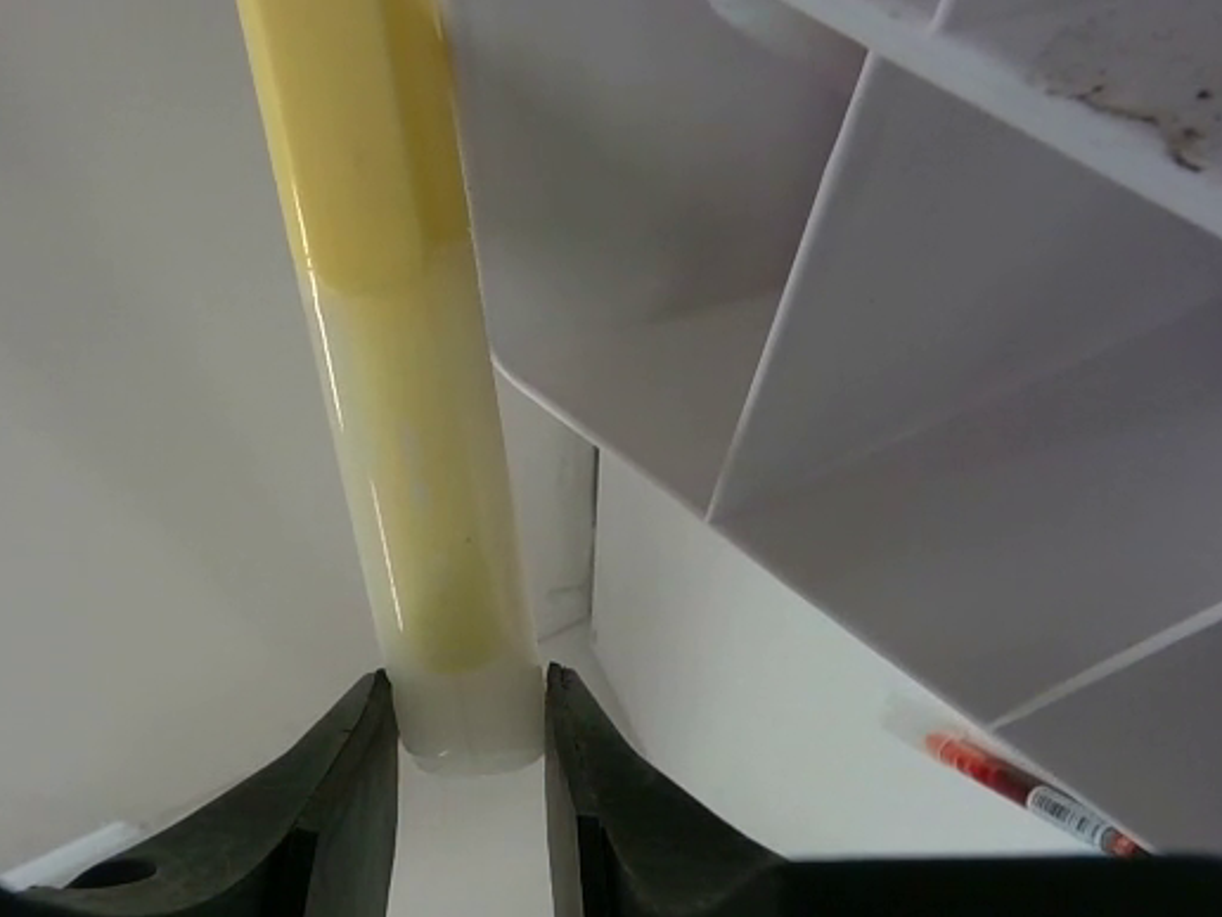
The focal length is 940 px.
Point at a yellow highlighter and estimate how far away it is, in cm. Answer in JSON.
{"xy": [349, 62], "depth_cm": 10.7}
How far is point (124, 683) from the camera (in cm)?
73.4
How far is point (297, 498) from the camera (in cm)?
62.0
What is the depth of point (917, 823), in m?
0.409
